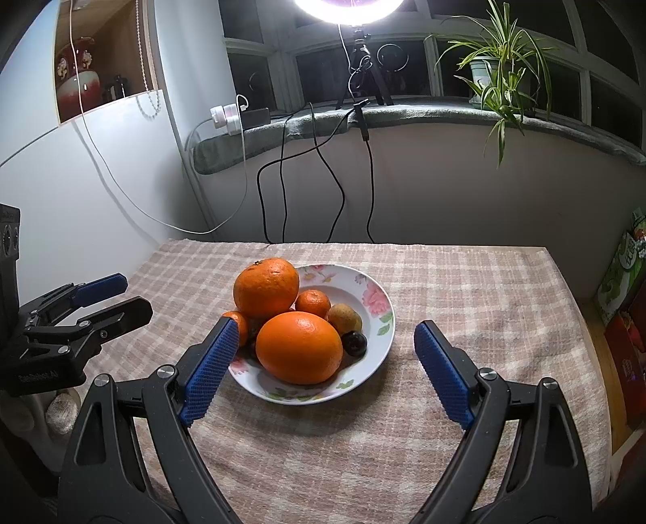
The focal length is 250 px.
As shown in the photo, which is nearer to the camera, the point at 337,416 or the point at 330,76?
the point at 337,416

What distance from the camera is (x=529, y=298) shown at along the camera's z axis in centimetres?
23.2

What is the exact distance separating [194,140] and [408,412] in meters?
0.767

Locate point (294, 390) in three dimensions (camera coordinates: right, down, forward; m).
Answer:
(-0.027, 0.118, 0.192)

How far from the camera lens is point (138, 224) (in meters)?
0.472

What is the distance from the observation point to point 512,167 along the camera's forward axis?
347 millimetres

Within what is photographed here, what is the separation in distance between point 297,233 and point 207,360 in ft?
1.726

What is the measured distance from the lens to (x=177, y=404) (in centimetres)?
5.9

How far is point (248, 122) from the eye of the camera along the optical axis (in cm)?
47.5

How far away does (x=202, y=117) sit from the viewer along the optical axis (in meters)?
0.602

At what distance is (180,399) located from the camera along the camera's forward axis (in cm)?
6.1

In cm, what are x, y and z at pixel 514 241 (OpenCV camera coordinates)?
(41.2, -2.8, 42.5)

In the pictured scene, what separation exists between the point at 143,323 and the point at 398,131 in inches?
17.75

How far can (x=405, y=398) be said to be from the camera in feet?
0.610

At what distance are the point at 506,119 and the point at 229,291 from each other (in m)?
0.490

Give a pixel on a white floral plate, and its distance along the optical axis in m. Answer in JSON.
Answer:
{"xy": [379, 294], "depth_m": 0.259}

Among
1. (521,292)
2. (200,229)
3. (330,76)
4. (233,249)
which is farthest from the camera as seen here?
(330,76)

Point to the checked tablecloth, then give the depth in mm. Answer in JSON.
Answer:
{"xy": [464, 282], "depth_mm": 286}

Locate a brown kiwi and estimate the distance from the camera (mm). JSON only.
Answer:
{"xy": [345, 318], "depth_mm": 238}

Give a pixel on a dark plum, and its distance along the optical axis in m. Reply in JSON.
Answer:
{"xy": [354, 343], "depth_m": 0.214}

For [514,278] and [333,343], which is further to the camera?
[514,278]
